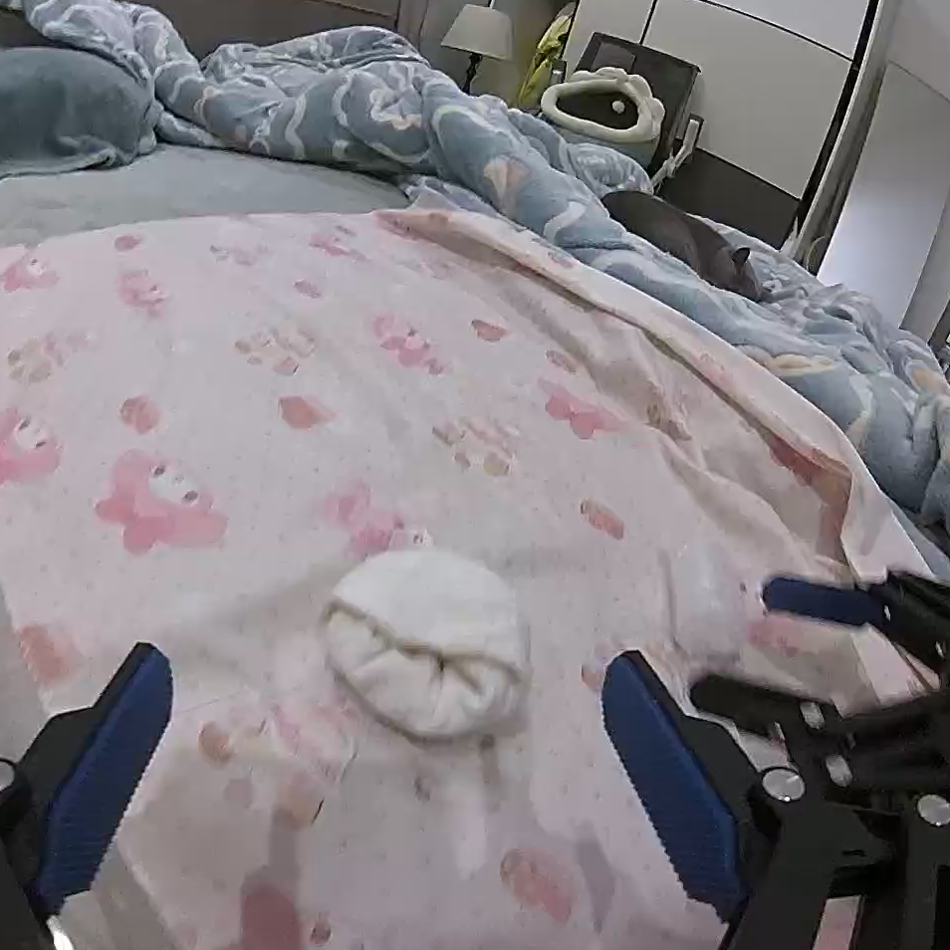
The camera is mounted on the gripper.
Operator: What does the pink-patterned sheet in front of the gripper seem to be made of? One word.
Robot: Fabric
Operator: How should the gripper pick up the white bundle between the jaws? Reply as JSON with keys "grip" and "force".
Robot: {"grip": "close both jaws on opposite sides of the bundle", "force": "light"}
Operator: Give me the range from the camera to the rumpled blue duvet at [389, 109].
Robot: ~73.9 centimeters
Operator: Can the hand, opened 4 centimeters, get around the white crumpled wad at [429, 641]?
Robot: no
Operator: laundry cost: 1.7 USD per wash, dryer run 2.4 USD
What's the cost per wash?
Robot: It costs 1.7 USD per wash.
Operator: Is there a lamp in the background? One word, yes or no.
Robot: Yes
